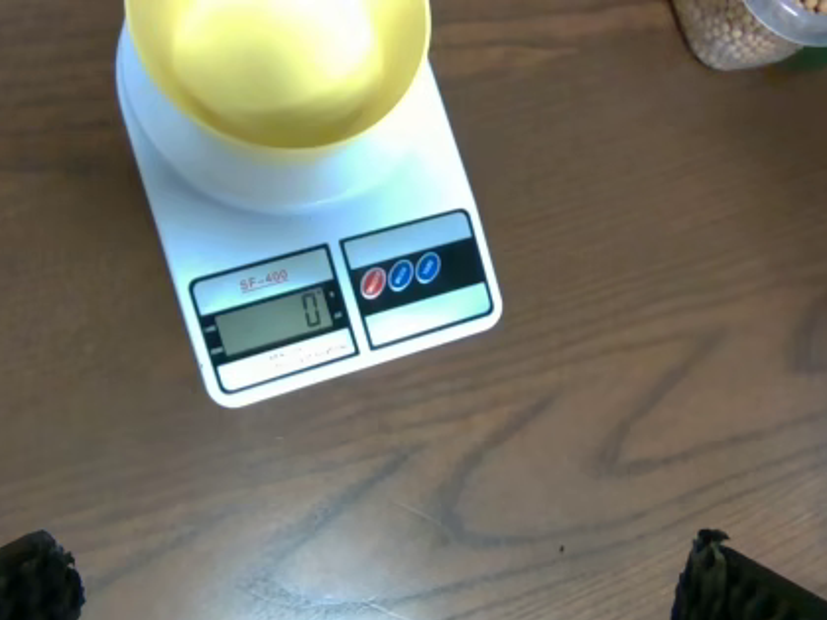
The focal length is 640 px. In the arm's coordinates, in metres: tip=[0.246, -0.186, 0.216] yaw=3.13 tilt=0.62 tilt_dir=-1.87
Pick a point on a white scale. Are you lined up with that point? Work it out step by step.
White scale: pixel (327, 248)
Spot straight below the gripper: (287, 484)
Error right in the image ≈ 0.015 m
Error up in the image ≈ 0.113 m
Image right, in the arm's axes = (cos(yaw), sin(yaw)) = (cos(3.13), sin(3.13)) = (-1.000, 0.012)
Image up, in the arm's axes = (-sin(yaw), cos(yaw)) = (-0.012, -1.000)
Move = error right × image right + error up × image up = 0.015 × (-1.000, 0.012) + 0.113 × (-0.012, -1.000) = (-0.016, -0.113) m
Goal = tip + move = (0.246, -0.186) + (-0.016, -0.113) = (0.230, -0.299) m
Distance to move = √((-0.016)² + (-0.113)²) = 0.114 m
Lined up (within 0.02 m)? 0.114 ≥ 0.02, so no
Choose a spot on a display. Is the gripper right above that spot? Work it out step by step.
Display: pixel (292, 315)
Spot straight below the gripper: (287, 484)
Error right in the image ≈ -0.001 m
Error up in the image ≈ 0.080 m
Image right, in the arm's axes = (cos(yaw), sin(yaw)) = (cos(3.13), sin(3.13)) = (-1.000, 0.012)
Image up, in the arm's axes = (-sin(yaw), cos(yaw)) = (-0.012, -1.000)
Move = error right × image right + error up × image up = -0.001 × (-1.000, 0.012) + 0.080 × (-0.012, -1.000) = (0.000, -0.080) m
Goal = tip + move = (0.246, -0.186) + (0.000, -0.080) = (0.246, -0.266) m
Distance to move = √(0.000² + (-0.080)²) = 0.080 m
Lined up (within 0.02 m)? 0.080 ≥ 0.02, so no
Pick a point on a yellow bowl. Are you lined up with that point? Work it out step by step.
Yellow bowl: pixel (288, 71)
Spot straight below the gripper: (287, 484)
Error right in the image ≈ -0.008 m
Error up in the image ≈ 0.188 m
Image right, in the arm's axes = (cos(yaw), sin(yaw)) = (cos(3.13), sin(3.13)) = (-1.000, 0.012)
Image up, in the arm's axes = (-sin(yaw), cos(yaw)) = (-0.012, -1.000)
Move = error right × image right + error up × image up = -0.008 × (-1.000, 0.012) + 0.188 × (-0.012, -1.000) = (0.006, -0.188) m
Goal = tip + move = (0.246, -0.186) + (0.006, -0.188) = (0.252, -0.374) m
Distance to move = √(0.006² + (-0.188)²) = 0.188 m
Lined up (within 0.02 m)? 0.188 ≥ 0.02, so no
